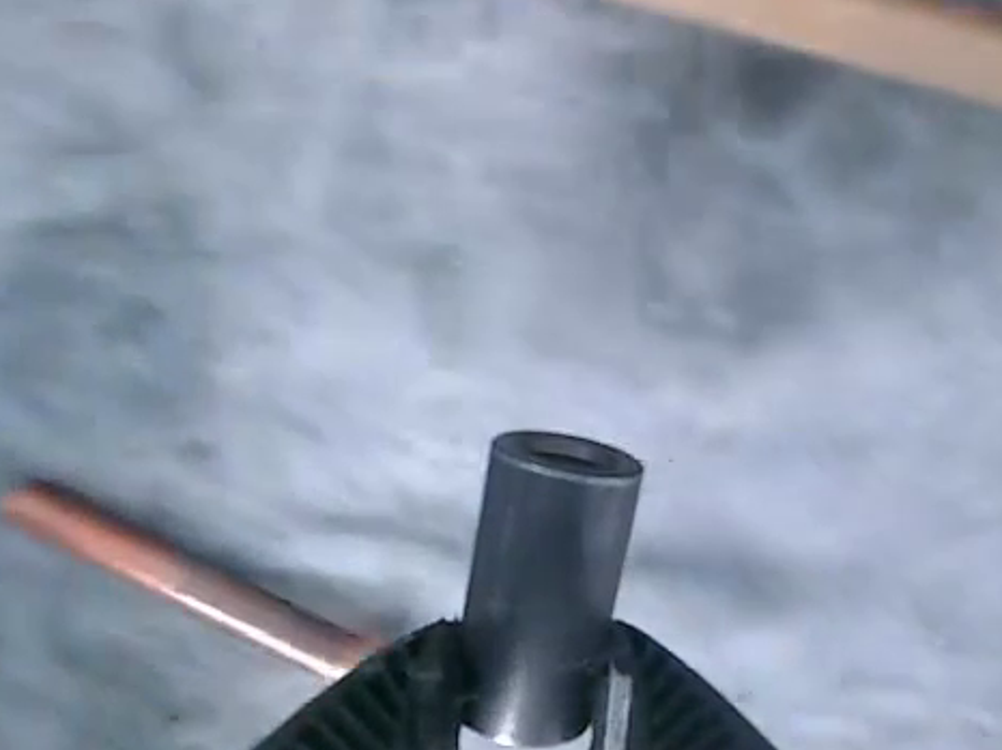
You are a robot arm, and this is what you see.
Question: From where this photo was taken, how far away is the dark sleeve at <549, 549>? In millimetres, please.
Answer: 109 millimeters

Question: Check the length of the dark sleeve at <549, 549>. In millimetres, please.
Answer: 38 millimeters

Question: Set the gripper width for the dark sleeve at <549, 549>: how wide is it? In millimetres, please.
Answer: 17 millimeters

